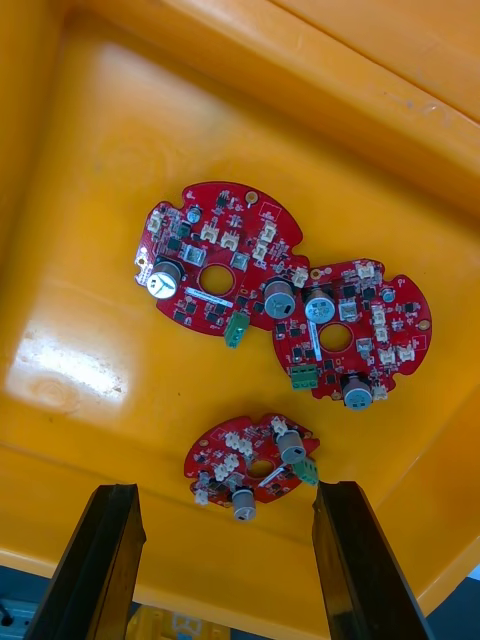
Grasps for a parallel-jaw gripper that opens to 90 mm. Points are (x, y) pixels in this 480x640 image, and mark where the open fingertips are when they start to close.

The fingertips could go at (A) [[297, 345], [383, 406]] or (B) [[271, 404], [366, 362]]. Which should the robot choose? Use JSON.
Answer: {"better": "A", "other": "off_balance"}

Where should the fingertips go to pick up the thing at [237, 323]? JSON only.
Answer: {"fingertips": [[275, 338], [347, 222]]}

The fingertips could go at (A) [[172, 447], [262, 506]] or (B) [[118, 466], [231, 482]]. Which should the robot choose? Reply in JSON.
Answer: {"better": "A", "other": "finger_hits_object"}

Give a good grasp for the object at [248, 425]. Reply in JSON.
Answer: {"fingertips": [[186, 429], [271, 500]]}

